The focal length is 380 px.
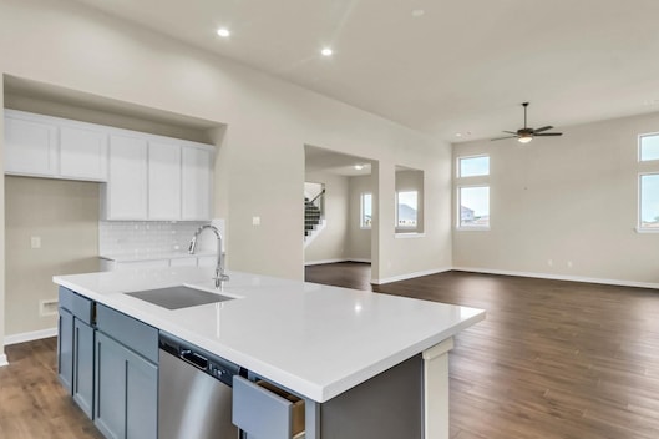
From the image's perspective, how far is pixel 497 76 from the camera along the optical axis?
18.0ft

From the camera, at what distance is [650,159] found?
7317 millimetres

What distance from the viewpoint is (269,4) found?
12.4 ft

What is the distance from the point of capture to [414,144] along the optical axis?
338 inches

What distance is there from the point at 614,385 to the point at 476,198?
23.8ft

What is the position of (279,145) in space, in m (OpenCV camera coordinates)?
(-0.75, -1.11, 5.66)

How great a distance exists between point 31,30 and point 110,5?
0.74 metres

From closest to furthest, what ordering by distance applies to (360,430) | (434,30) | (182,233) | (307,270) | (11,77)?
(360,430) < (11,77) < (434,30) < (182,233) < (307,270)

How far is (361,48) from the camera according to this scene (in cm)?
464

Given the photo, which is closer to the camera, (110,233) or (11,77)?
(11,77)

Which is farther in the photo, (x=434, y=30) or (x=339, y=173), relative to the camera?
(x=339, y=173)

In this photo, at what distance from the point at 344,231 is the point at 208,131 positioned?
25.4ft

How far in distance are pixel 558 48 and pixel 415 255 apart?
5069 mm

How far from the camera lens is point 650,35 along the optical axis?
4.28m

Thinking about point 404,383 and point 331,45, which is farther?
point 331,45

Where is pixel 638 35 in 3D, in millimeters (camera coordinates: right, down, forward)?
(3499, -2079, 4280)

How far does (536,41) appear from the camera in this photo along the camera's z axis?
442 centimetres

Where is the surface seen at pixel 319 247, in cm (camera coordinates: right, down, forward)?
(-31, 88, 1168)

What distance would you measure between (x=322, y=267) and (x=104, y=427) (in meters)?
8.78

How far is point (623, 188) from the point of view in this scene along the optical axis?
7579 mm

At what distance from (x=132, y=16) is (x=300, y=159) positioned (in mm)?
2811

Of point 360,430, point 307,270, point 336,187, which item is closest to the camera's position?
point 360,430

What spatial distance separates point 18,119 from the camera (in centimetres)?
367
